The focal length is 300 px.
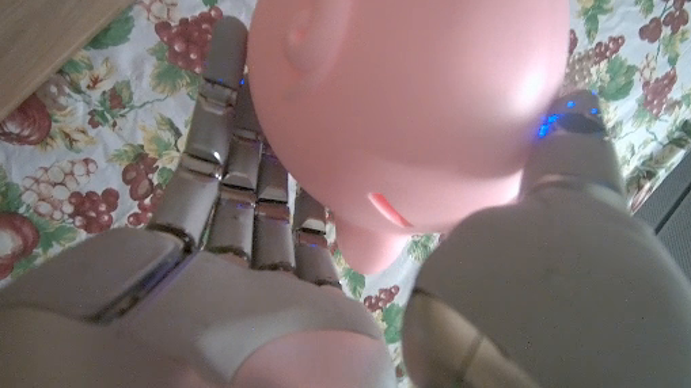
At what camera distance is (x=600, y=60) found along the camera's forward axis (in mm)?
587

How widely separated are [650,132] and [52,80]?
1.010 metres

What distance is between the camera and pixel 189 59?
1.272ft

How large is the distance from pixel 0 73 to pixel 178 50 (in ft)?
0.565

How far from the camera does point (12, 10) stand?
0.238 metres

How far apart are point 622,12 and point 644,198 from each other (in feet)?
1.095

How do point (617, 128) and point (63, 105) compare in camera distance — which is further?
point (617, 128)

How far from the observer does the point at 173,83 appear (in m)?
0.385

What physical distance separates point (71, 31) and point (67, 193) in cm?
17.9

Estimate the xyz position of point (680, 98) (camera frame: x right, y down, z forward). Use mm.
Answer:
(669, -177, 659)

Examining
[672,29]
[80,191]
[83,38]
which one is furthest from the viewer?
[672,29]

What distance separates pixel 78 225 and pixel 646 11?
990 millimetres

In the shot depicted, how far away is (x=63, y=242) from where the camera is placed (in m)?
0.368

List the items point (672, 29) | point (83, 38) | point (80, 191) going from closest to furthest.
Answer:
point (83, 38), point (80, 191), point (672, 29)

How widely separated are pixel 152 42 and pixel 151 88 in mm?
53

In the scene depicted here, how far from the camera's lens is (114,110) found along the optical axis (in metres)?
0.367

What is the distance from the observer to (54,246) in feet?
1.199

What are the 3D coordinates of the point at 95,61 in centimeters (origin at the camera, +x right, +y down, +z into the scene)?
(-30.6, -15.0, 35.3)

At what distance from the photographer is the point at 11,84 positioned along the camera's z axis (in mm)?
294

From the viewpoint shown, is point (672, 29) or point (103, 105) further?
point (672, 29)

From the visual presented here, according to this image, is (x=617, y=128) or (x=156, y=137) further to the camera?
(x=617, y=128)

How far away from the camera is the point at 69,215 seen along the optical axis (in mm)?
367

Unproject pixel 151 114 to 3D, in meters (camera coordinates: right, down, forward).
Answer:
(-0.255, -0.096, 0.382)
